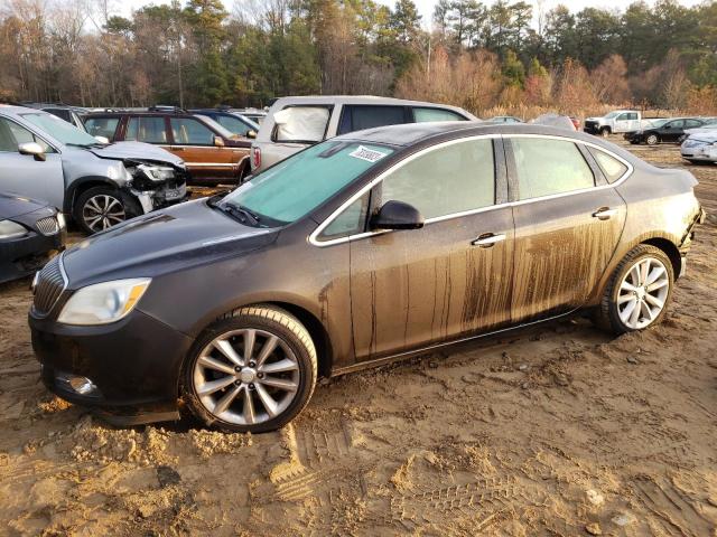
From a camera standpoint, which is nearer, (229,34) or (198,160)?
(198,160)

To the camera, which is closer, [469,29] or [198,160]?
[198,160]

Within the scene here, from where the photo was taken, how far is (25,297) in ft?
16.6

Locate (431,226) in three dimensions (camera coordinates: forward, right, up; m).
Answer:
(3.23, 0.43, 0.24)

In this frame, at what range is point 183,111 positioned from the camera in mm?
11602

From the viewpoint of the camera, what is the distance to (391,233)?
3.11m

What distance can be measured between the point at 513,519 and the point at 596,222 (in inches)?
84.8

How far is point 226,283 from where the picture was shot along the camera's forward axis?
2.75 m

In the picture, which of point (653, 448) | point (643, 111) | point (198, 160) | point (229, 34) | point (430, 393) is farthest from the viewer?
point (229, 34)

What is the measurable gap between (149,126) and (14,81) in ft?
161

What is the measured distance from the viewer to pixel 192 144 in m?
10.5

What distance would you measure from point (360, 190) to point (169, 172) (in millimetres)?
5577

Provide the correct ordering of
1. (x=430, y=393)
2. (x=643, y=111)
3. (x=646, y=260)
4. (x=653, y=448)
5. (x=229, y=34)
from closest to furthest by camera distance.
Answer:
(x=653, y=448)
(x=430, y=393)
(x=646, y=260)
(x=643, y=111)
(x=229, y=34)

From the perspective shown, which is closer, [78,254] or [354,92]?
[78,254]

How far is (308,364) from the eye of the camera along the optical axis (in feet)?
9.63

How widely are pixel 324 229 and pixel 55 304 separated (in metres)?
1.42

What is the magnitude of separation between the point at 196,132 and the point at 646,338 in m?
8.89

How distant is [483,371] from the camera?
365 cm

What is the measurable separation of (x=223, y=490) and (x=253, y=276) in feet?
3.31

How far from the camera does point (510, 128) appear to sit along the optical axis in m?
3.67

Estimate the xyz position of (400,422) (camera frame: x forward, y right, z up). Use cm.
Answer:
(309, 23, -86)

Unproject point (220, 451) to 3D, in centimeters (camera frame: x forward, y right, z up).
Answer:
(280, -70, -92)

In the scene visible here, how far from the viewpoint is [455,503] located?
244 centimetres
